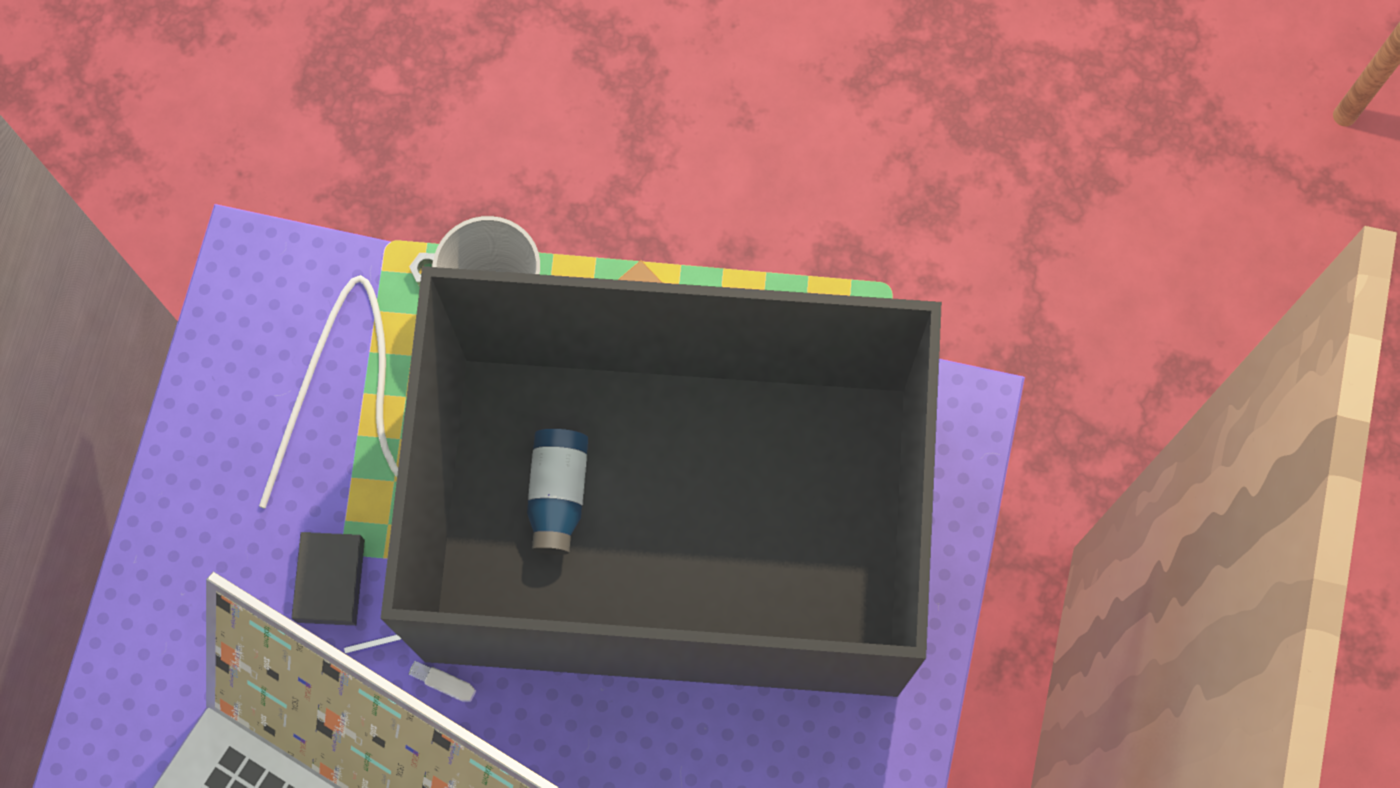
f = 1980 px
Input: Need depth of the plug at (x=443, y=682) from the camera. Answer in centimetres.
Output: 157
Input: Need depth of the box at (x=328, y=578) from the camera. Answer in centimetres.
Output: 158
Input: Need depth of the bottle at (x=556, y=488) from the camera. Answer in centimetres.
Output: 158
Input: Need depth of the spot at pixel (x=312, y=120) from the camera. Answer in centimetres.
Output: 239
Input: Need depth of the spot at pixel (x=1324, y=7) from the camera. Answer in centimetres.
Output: 242
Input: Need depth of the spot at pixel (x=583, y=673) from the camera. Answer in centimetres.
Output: 158
